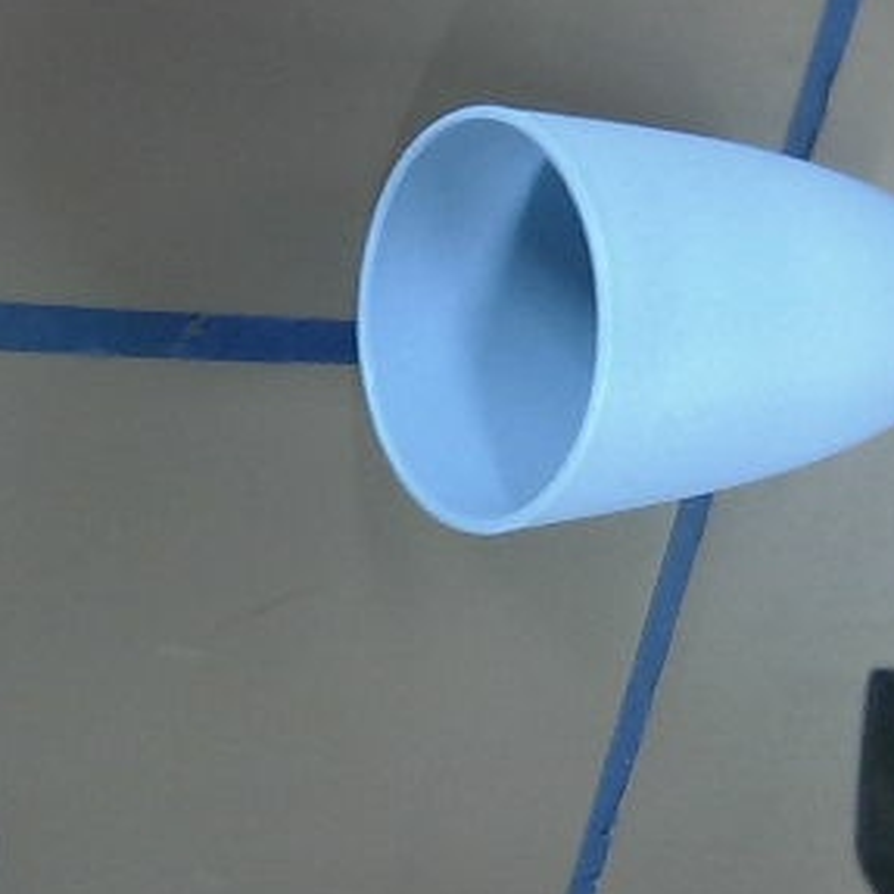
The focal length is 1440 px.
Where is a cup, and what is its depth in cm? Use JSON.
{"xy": [618, 316], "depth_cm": 23.0}
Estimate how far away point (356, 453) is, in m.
0.318
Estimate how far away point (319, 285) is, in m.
0.303
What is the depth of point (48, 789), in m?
0.311
